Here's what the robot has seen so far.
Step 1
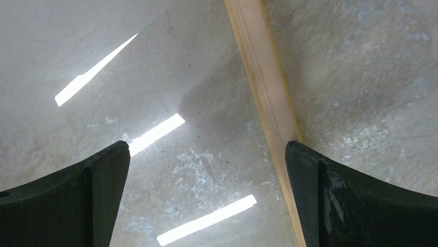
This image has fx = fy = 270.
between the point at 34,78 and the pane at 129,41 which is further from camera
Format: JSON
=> {"value": "point at 34,78"}
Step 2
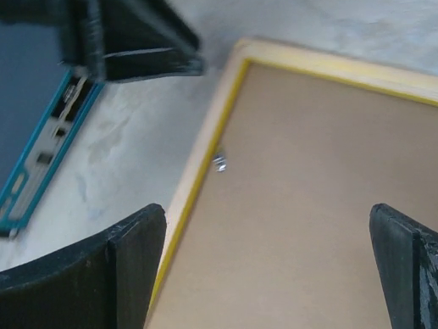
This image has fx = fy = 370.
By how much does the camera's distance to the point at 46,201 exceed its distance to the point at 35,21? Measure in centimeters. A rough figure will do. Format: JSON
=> {"value_cm": 21}
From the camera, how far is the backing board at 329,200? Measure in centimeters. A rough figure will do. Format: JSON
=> {"value_cm": 24}
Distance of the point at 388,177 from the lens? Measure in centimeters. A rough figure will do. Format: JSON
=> {"value_cm": 22}
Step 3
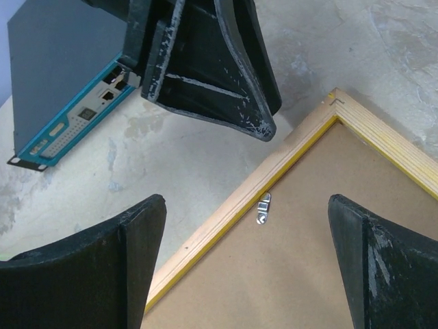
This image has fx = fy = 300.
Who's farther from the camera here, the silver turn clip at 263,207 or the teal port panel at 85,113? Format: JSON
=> {"value": "teal port panel"}
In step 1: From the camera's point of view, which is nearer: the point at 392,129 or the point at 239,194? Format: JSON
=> {"value": "point at 392,129"}
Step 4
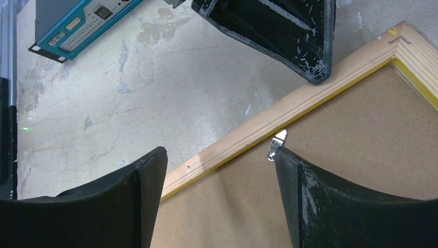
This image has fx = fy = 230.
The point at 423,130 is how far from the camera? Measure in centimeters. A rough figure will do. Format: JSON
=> {"value_cm": 12}
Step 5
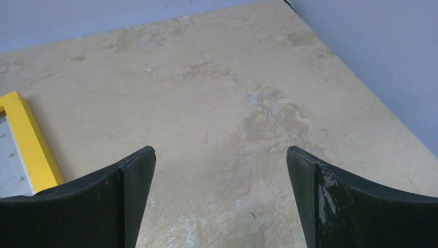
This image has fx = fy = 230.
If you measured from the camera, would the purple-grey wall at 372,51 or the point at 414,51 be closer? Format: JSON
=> {"value": "point at 414,51"}
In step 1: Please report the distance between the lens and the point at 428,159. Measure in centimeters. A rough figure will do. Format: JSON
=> {"value_cm": 16}
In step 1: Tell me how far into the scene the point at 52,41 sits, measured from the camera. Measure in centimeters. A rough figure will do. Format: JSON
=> {"value_cm": 20}
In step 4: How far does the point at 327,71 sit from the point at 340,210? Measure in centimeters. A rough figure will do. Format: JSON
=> {"value_cm": 9}
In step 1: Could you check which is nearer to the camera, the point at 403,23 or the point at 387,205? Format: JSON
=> {"value": "point at 387,205"}
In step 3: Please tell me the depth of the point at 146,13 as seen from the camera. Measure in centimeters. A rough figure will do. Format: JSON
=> {"value_cm": 15}
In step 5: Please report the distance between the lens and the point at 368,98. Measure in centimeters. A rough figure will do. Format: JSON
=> {"value_cm": 29}
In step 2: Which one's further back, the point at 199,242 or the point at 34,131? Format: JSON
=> {"value": "point at 34,131"}
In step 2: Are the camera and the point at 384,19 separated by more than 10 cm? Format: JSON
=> {"value": true}
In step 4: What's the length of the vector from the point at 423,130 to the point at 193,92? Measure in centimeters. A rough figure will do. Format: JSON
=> {"value_cm": 17}
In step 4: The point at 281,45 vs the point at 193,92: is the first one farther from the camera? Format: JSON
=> {"value": false}
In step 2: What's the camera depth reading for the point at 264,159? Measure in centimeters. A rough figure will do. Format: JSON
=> {"value_cm": 28}
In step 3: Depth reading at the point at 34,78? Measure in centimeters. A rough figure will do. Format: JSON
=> {"value_cm": 42}
